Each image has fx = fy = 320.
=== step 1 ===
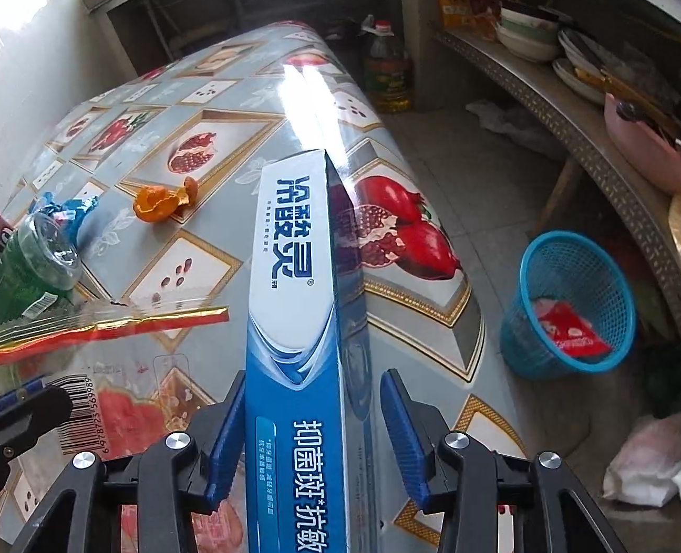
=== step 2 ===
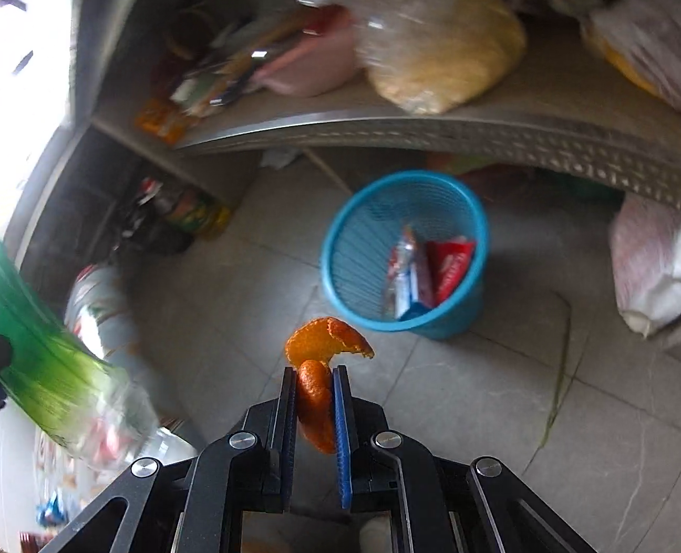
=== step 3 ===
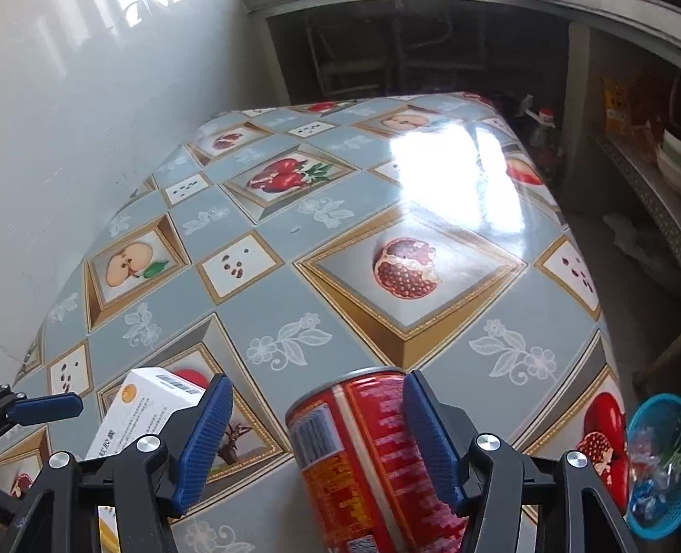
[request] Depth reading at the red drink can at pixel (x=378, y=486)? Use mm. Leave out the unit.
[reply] 89
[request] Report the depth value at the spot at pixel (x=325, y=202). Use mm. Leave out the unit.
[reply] 312
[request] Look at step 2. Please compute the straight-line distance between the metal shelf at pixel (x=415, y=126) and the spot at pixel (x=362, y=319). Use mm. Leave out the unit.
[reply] 252
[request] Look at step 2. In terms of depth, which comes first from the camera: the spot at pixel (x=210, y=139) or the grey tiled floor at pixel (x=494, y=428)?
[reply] grey tiled floor at pixel (x=494, y=428)
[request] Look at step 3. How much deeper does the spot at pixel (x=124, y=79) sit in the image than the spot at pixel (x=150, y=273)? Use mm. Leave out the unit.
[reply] 100
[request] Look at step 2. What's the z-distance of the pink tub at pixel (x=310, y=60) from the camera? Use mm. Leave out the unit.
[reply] 345
